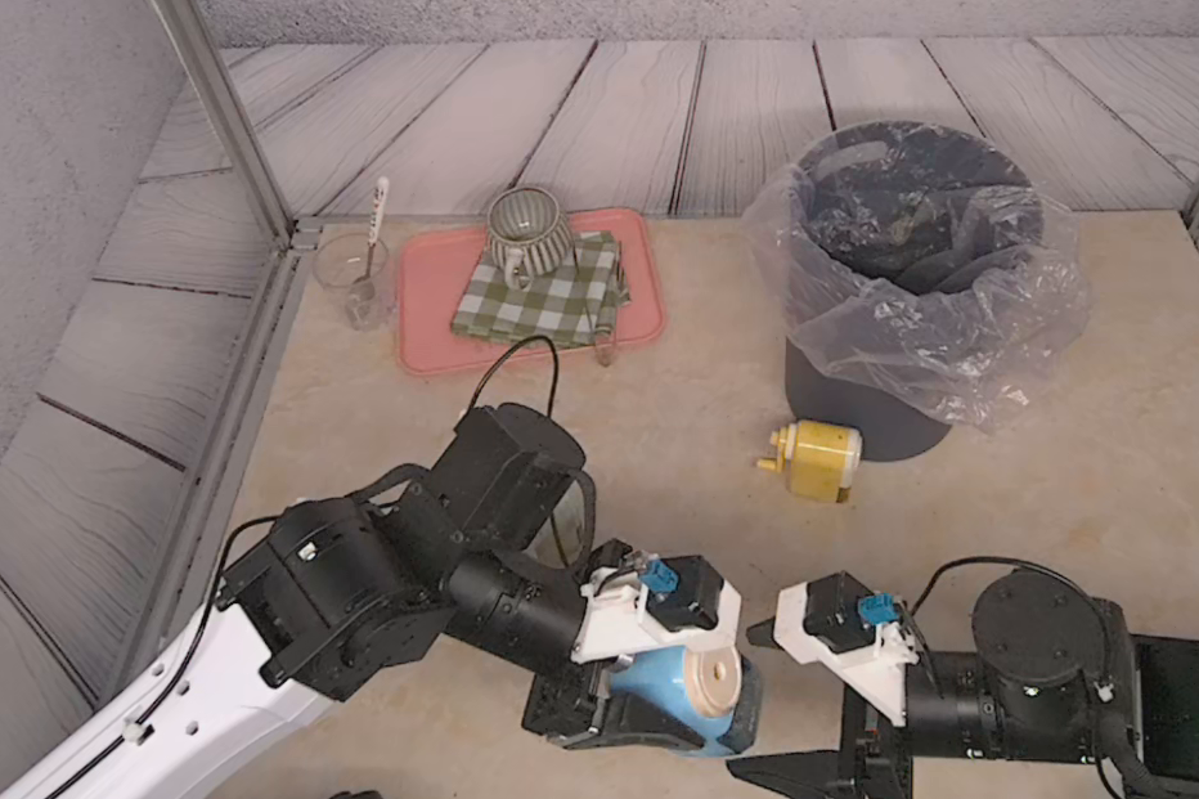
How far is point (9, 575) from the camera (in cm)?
77.7
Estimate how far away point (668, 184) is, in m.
1.24
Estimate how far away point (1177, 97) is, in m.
1.14
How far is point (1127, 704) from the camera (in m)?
0.47
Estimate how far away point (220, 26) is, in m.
1.06
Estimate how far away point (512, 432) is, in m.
0.50
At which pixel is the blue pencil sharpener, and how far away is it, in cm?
(701, 686), 55.6 cm
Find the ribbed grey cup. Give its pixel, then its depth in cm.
(530, 241), 111.2 cm
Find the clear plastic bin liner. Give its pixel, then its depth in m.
(917, 252), 0.991 m
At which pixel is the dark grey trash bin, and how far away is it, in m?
(910, 245), 0.974 m
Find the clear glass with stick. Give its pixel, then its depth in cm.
(356, 263), 112.6 cm
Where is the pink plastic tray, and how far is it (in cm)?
(436, 264), 118.8 cm
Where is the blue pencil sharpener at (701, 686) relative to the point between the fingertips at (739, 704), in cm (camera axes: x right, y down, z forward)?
-2.3, -2.7, -3.9
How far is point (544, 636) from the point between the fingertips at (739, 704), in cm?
14.3
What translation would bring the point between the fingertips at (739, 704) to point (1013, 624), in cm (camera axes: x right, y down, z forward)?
12.9, -8.9, -11.7
